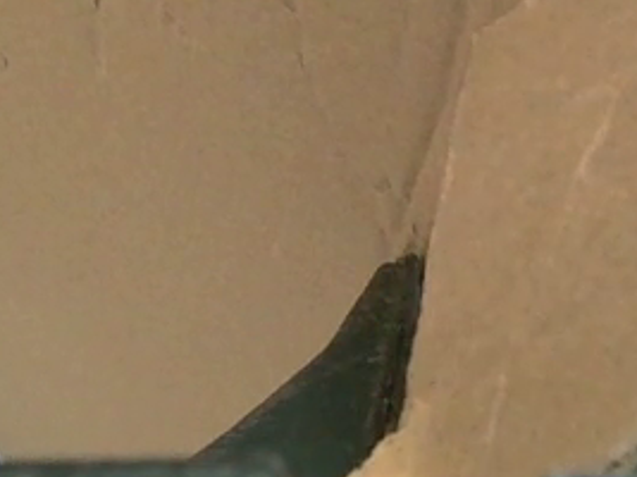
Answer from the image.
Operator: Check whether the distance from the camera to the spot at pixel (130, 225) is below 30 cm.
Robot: yes
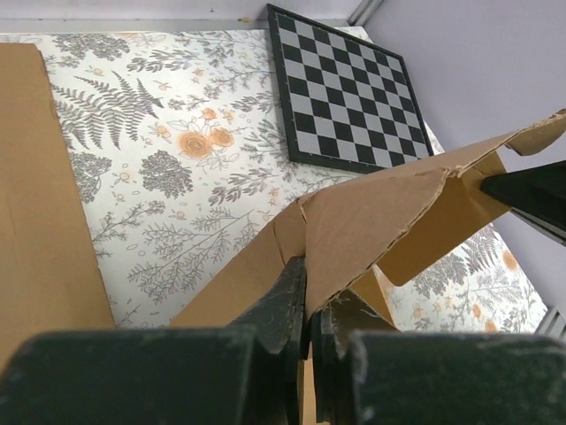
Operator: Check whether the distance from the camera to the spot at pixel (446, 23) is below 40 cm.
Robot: no
